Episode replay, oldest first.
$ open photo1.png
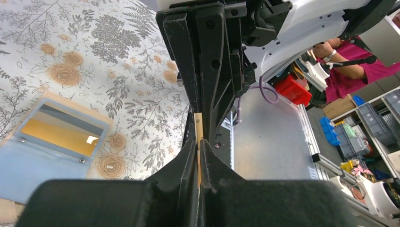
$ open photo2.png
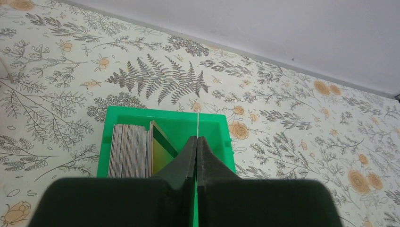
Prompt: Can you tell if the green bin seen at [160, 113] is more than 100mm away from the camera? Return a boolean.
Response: True

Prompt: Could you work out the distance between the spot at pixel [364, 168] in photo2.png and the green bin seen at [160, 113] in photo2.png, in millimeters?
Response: 379mm.

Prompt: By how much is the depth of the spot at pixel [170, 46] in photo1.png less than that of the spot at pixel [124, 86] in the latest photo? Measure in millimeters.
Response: 114mm.

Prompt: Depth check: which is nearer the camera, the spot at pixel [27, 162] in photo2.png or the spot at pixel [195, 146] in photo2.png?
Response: The spot at pixel [195, 146] in photo2.png.

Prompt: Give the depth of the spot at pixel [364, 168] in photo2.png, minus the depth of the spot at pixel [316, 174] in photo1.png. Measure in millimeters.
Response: -323mm.

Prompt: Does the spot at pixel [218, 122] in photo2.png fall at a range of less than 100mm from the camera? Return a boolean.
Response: False

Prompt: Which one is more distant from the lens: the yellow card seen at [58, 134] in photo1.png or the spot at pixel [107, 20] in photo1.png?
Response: The spot at pixel [107, 20] in photo1.png.

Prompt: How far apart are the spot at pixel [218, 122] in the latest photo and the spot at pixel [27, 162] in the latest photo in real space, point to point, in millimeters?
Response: 204mm.

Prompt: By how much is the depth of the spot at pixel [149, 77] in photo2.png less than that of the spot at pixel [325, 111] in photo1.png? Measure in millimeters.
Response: 3728mm.

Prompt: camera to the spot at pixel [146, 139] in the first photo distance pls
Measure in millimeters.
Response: 363mm.

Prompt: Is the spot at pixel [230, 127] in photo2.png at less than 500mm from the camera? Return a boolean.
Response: True

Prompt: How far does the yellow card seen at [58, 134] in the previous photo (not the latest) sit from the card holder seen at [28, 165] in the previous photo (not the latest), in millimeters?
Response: 49mm.

